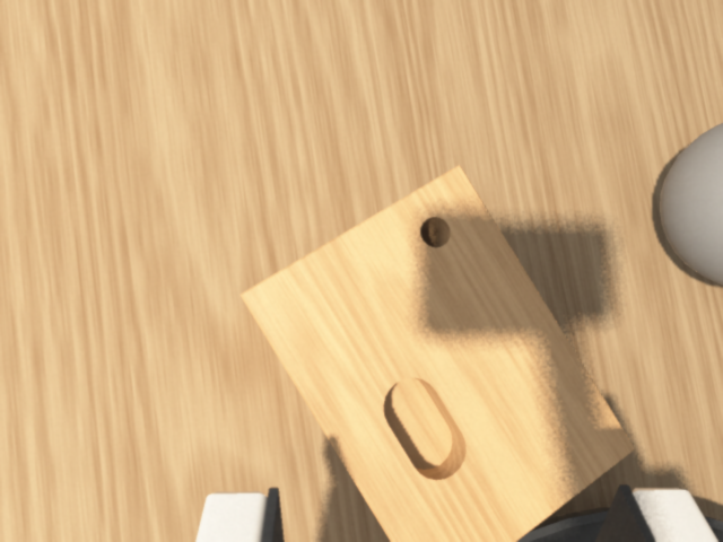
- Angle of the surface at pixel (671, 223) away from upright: 16 degrees
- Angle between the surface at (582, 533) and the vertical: 60 degrees
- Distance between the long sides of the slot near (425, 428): 18 mm
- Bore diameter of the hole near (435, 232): 10 mm
